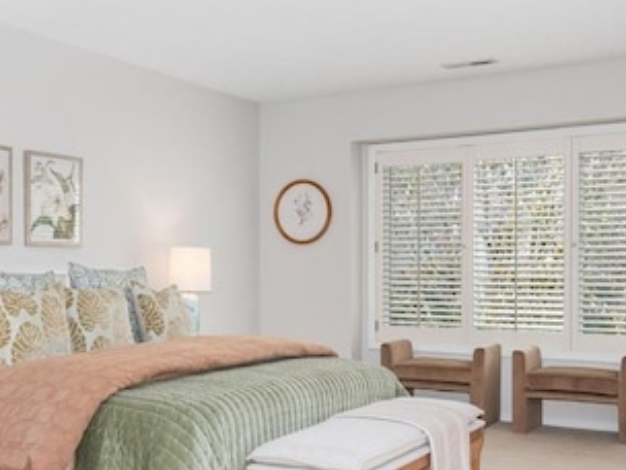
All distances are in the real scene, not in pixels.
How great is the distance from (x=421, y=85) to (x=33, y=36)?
9.52ft

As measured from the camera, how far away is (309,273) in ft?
23.9

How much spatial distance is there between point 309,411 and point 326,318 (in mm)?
3351

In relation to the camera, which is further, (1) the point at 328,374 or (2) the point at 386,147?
(2) the point at 386,147

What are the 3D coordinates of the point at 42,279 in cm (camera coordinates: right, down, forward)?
(-142, 23, 468)

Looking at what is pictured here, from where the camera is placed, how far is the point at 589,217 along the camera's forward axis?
20.8ft

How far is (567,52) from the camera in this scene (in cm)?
588

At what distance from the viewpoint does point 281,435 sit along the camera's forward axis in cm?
361

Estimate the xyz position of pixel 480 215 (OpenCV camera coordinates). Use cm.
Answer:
(122, -14, 675)

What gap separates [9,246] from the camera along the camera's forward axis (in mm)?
5112

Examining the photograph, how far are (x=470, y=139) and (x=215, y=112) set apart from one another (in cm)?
193

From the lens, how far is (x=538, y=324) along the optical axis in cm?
650

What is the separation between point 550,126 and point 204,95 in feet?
8.26

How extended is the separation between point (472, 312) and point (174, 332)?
2552 mm

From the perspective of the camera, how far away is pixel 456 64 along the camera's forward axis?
617cm

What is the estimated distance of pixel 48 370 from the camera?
3.59 m

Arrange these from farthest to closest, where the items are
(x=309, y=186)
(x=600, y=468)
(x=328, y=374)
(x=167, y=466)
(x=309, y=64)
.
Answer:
(x=309, y=186), (x=309, y=64), (x=600, y=468), (x=328, y=374), (x=167, y=466)

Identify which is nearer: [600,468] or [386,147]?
[600,468]

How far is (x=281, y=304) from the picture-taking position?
7395mm

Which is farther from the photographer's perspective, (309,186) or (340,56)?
(309,186)

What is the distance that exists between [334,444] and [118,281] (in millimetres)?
2387

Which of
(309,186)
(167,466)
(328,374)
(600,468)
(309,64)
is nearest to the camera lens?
(167,466)

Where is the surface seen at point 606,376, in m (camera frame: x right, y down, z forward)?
(1.82, 0.88, 5.82)
